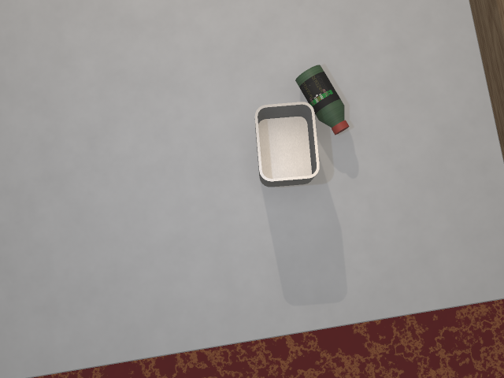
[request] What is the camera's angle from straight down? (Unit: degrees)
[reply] 6
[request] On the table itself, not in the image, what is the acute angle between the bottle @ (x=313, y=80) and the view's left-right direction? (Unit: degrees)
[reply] 60
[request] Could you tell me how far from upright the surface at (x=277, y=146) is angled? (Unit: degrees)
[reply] 90
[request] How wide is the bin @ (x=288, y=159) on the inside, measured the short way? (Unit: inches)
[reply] 3.6
